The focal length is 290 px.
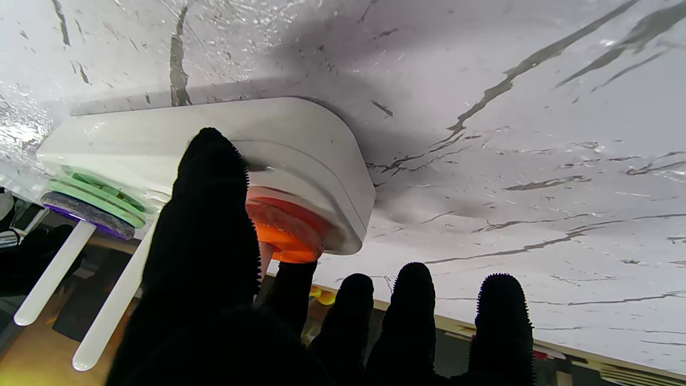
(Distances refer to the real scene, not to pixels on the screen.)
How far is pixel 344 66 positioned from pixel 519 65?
0.050m

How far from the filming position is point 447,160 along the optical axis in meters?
0.119

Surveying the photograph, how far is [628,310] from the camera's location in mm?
188

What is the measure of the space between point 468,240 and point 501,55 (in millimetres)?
119

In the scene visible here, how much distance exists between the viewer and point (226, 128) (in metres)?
0.116

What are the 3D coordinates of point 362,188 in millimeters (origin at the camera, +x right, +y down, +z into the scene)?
(13, -6, 128)

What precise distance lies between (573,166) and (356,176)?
0.255 ft

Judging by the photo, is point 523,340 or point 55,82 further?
point 55,82

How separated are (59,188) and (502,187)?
9.39 inches

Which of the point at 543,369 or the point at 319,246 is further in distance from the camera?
the point at 543,369

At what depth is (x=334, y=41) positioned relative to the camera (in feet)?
0.293

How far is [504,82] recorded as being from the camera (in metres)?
0.084

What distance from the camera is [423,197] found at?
0.148 m

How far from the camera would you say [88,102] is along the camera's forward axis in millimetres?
171

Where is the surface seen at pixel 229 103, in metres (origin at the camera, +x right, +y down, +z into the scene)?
(-0.043, -0.041, 0.122)

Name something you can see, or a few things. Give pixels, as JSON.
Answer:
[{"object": "orange ring", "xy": [286, 234]}]

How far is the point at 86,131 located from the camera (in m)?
0.166

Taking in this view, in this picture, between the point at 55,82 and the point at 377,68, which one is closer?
the point at 377,68
